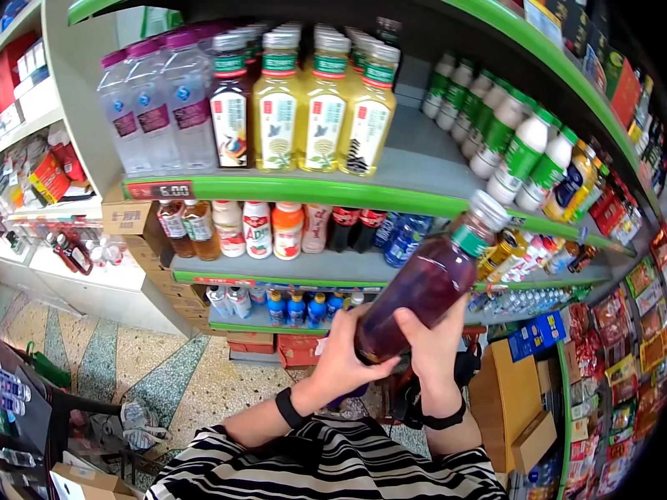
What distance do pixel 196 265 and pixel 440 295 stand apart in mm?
574

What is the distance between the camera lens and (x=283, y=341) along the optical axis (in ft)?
3.60

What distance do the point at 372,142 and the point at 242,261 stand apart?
0.43 meters

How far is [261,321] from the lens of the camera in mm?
856

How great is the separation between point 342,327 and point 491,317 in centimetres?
103.8

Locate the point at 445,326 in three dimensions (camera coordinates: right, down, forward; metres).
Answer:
(0.127, 0.085, 0.259)

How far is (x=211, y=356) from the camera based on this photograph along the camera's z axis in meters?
1.21

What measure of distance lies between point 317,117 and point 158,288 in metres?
0.95

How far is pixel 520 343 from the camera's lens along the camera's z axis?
1.09 metres

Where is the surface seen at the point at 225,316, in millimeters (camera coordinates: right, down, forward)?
(-379, 238, 828)

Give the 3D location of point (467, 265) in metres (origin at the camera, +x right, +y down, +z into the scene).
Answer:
(0.135, 0.015, 0.231)

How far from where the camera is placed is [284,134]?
1.018 ft

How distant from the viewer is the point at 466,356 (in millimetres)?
851

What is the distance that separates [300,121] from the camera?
30.3 cm

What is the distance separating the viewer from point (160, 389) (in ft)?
3.27

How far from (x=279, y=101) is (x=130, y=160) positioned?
0.25 meters

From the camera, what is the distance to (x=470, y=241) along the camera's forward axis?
21.7 centimetres

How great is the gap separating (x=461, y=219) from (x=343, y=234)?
1.352 feet
